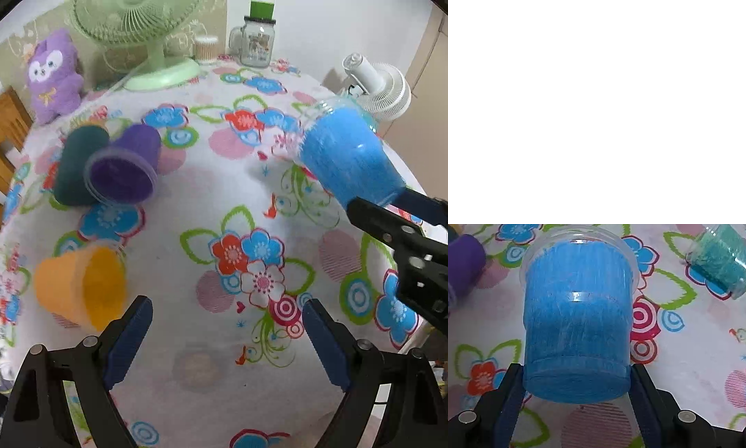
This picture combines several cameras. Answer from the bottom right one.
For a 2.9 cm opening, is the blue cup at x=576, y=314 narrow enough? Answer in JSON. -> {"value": false}
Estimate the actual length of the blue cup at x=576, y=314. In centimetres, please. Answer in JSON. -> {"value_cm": 9.9}
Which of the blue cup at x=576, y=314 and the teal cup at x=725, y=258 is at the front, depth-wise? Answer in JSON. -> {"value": "blue cup"}
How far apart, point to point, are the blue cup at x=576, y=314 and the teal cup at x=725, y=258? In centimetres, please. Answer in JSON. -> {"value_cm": 20.9}
